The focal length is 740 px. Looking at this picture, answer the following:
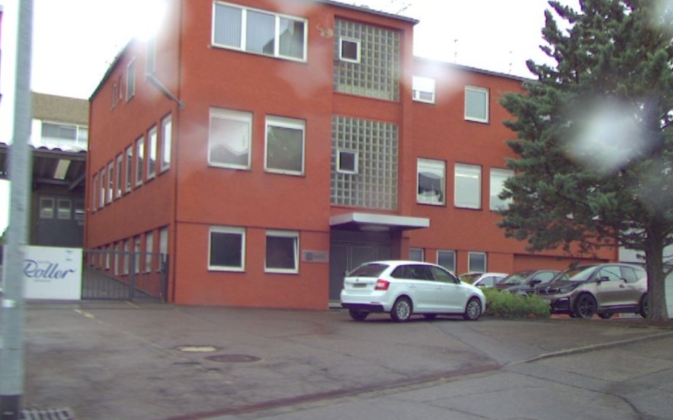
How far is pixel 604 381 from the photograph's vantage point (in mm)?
8406

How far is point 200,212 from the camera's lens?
20.7 metres

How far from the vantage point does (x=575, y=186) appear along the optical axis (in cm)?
1521

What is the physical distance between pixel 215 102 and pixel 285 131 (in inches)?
181

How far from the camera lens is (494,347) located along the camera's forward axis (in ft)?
36.0

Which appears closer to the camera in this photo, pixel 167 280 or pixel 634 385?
pixel 634 385

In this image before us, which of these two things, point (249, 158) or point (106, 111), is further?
point (106, 111)

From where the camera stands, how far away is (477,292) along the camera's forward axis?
19.3 metres

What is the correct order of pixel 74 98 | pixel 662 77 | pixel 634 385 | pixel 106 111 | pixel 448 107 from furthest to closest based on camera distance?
pixel 74 98, pixel 106 111, pixel 448 107, pixel 662 77, pixel 634 385

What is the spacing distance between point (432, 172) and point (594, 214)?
41.5 ft

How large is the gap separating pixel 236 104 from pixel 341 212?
4.36 m

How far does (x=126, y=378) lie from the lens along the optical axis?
761 cm

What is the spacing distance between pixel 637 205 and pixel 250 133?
1080cm

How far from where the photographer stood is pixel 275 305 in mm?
21023

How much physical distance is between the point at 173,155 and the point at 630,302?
532 inches

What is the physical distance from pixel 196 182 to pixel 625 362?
13.7 meters

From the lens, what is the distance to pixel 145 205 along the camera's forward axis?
23.9 meters

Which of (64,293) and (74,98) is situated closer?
(64,293)

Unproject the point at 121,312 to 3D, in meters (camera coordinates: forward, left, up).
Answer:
(16.15, 4.83, -2.21)

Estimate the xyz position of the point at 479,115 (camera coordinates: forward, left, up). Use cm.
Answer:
(2968, -561, 358)

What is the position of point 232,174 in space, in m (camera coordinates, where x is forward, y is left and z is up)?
(21.29, 3.03, 0.98)

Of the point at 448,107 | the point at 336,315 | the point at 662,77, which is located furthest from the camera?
the point at 448,107

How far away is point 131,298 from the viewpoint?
2013cm
